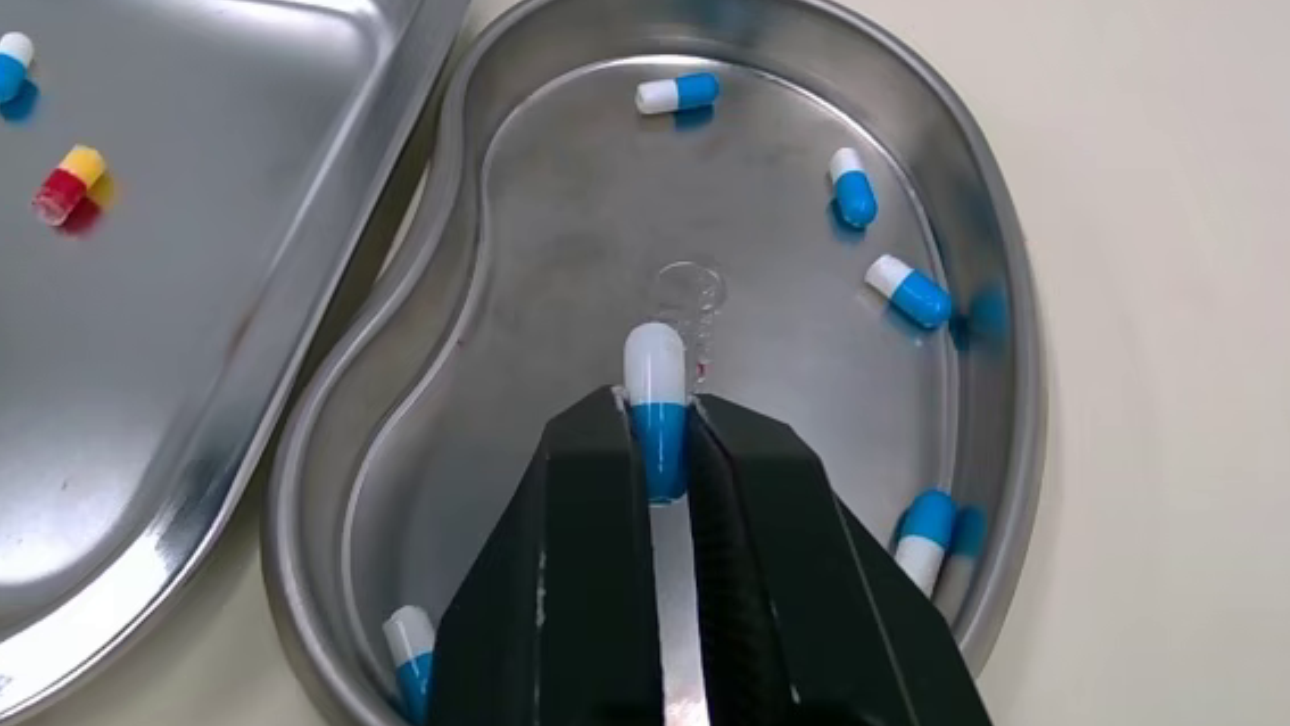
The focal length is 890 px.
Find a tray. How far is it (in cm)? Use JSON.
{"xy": [579, 219], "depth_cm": 19.1}
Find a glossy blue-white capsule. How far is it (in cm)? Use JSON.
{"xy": [852, 203], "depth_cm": 18.8}
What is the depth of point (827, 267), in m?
0.186
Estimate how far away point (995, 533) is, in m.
0.134
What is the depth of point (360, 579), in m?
0.140
